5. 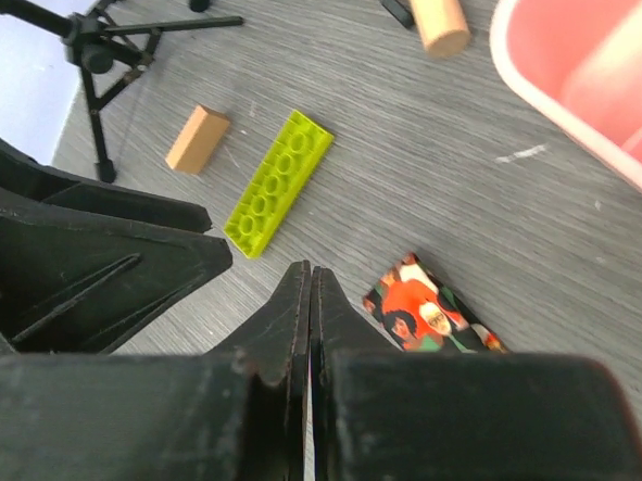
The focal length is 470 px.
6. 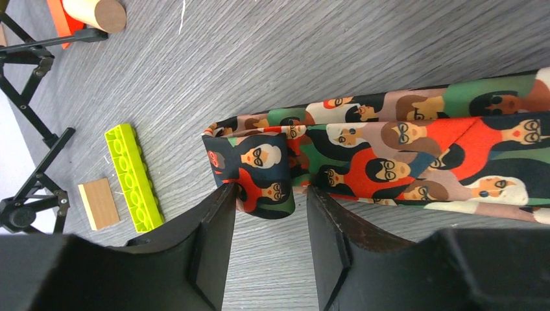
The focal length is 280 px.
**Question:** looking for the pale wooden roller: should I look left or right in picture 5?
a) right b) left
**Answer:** a

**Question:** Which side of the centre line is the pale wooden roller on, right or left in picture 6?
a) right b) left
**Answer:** b

